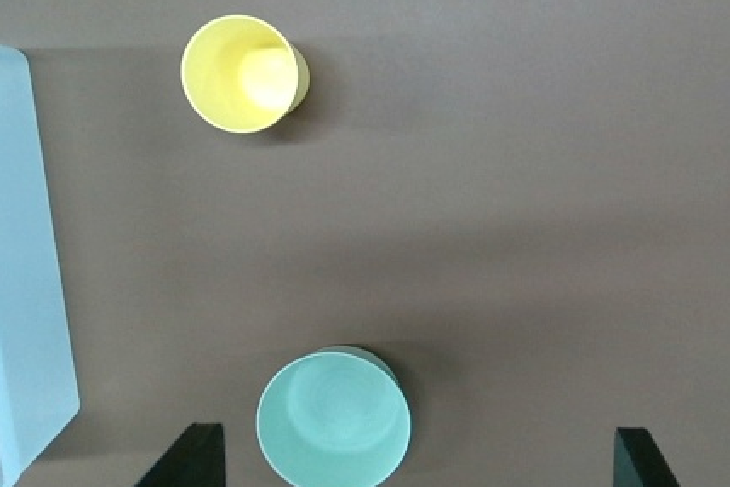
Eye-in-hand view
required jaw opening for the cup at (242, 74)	92 millimetres.
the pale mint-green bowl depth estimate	561 millimetres.
